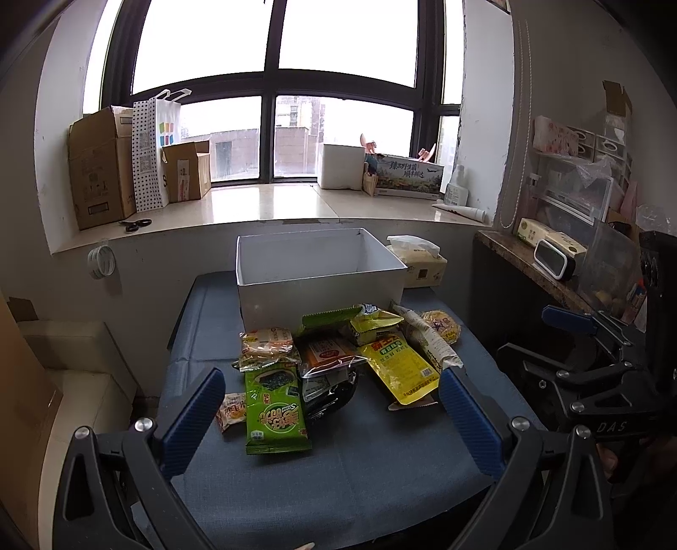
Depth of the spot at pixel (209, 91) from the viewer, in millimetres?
745 millimetres
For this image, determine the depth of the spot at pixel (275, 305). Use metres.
0.403 metres
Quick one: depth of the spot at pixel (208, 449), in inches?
10.2 inches
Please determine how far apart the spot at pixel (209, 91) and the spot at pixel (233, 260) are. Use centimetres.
81.0 centimetres
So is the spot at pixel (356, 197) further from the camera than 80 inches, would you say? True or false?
False
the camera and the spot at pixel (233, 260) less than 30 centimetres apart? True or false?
False
